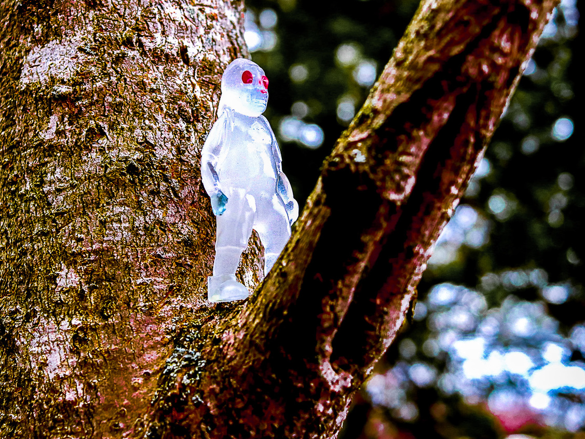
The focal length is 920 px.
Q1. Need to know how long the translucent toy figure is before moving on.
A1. Roughly 9 centimetres.

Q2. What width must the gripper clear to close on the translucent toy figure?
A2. Roughly 3 centimetres.

